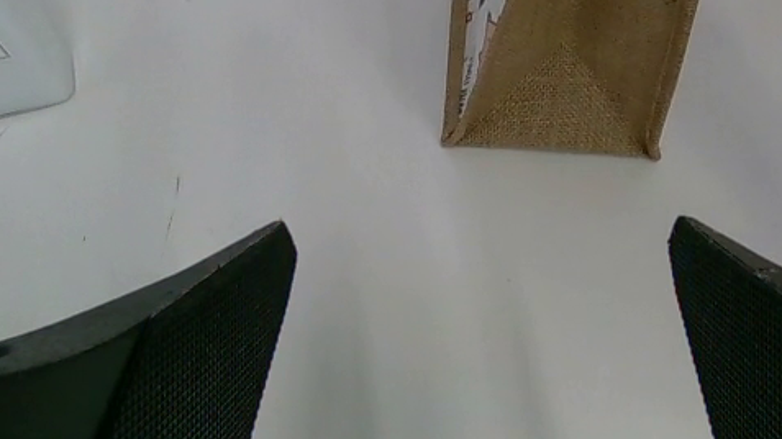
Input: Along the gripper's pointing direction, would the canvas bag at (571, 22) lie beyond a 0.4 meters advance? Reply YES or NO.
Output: NO
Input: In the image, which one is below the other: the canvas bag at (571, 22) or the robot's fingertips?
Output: the robot's fingertips
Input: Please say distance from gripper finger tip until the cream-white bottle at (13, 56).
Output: 0.344 meters
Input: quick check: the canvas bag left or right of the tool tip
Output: right
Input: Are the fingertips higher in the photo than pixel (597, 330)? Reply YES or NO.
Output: YES
